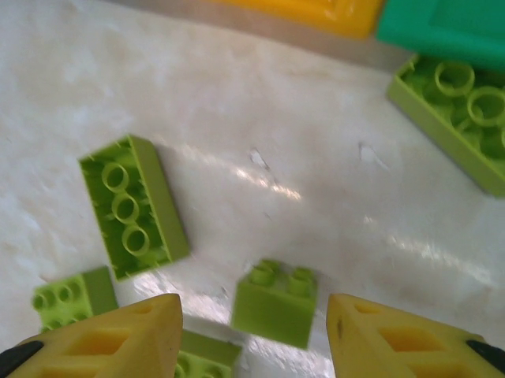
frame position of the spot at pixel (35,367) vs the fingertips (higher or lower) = lower
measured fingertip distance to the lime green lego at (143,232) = 0.079 metres
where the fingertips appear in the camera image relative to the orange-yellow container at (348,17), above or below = below
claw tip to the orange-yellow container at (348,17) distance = 0.105 metres
